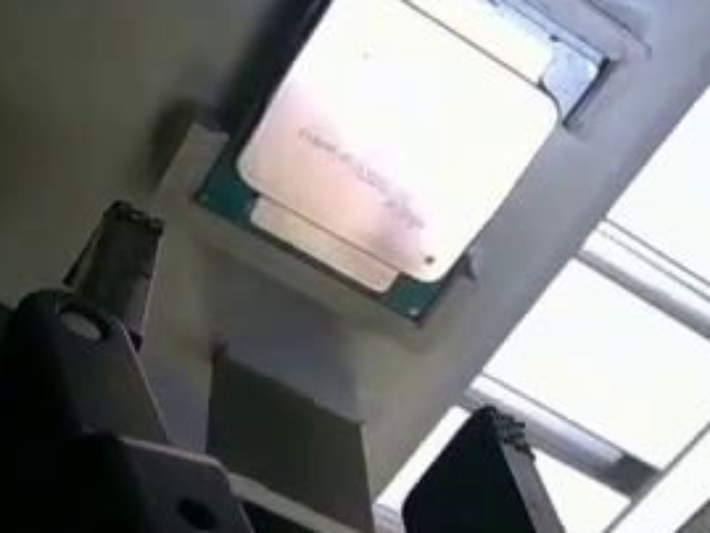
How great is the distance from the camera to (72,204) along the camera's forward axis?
18.8cm

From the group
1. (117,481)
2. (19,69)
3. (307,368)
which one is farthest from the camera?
(307,368)

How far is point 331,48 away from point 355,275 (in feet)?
0.132

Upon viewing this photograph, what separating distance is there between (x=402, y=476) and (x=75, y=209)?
0.301 ft

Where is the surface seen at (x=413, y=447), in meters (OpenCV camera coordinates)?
(0.012, 0.038, 0.217)

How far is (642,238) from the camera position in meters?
0.210

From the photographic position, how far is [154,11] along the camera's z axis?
0.576ft

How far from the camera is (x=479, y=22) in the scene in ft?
0.555

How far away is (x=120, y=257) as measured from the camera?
13.1 centimetres

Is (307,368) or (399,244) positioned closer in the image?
(399,244)

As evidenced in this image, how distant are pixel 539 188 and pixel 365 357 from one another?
0.151ft

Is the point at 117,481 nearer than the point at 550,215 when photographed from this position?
Yes

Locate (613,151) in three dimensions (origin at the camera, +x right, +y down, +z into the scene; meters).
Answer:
(0.045, -0.020, 0.192)

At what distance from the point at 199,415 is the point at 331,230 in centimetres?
5.3

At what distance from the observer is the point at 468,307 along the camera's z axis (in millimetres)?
203

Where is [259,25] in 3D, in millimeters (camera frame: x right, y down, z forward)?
(-16, -40, 178)

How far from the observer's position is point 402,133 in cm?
17.3

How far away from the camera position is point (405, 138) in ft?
0.569

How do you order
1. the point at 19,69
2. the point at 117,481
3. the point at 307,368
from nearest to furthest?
the point at 117,481 → the point at 19,69 → the point at 307,368

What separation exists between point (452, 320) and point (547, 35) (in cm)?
5.7

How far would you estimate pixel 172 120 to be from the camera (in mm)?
183
